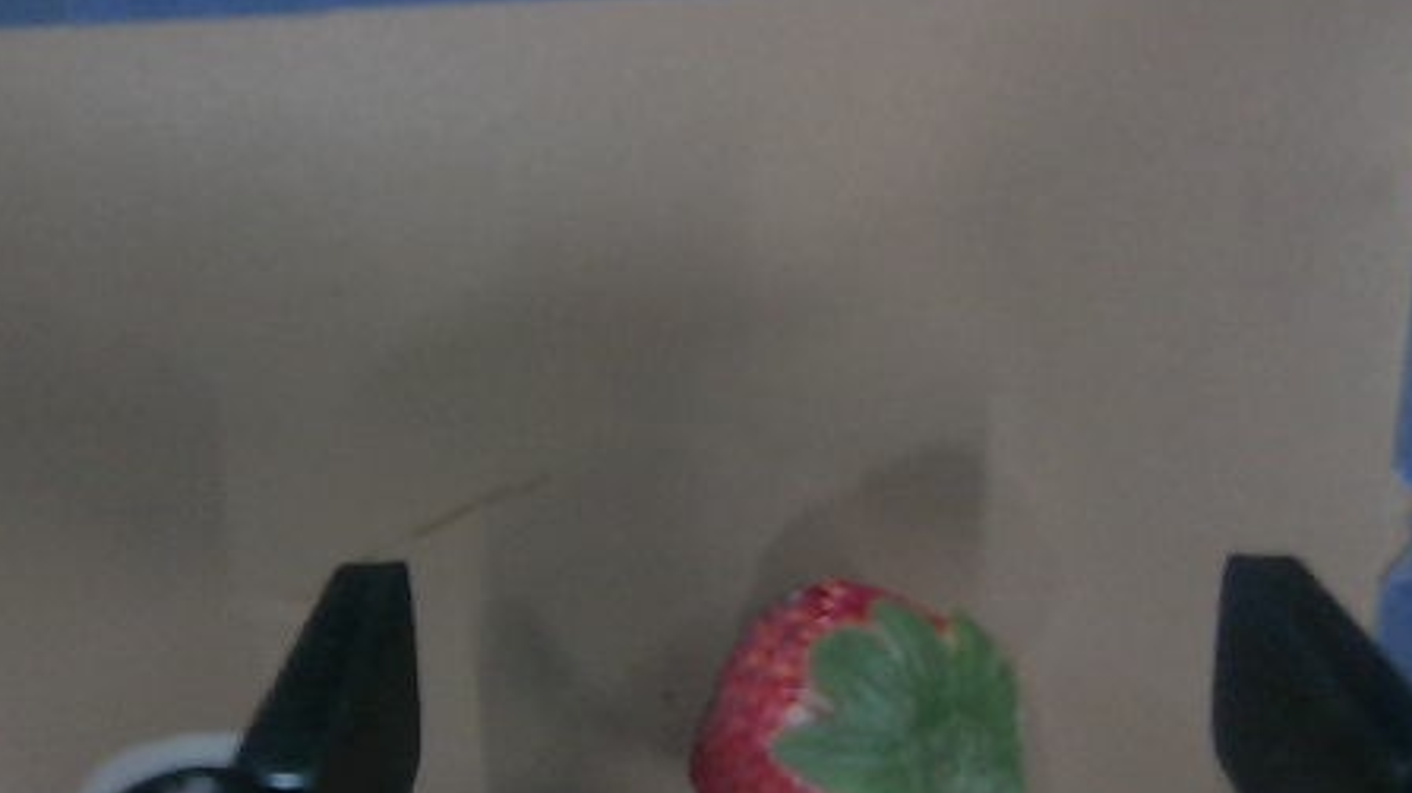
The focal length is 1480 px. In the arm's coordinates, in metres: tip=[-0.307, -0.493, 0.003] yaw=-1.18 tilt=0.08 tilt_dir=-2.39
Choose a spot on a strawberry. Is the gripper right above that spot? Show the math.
Strawberry: at (854, 753)
Spot straight below the gripper: (813, 624)
Error right in the image ≈ 0.001 m
Error up in the image ≈ -0.002 m
Image right, in the arm's axes = (cos(yaw), sin(yaw)) = (cos(-1.18), sin(-1.18)) = (0.381, -0.925)
Image up, in the arm's axes = (-sin(yaw), cos(yaw)) = (0.925, 0.381)
Move = error right × image right + error up × image up = 0.001 × (0.381, -0.925) + (-0.002) × (0.925, 0.381) = (-0.001, -0.002) m
New position = tip + move = (-0.307, -0.493) + (-0.001, -0.002) = (-0.308, -0.495) m
Length of the move = √((-0.001)² + (-0.002)²) = 0.002 m
Lined up (within 0.02 m)? 0.002 < 0.02, so yes
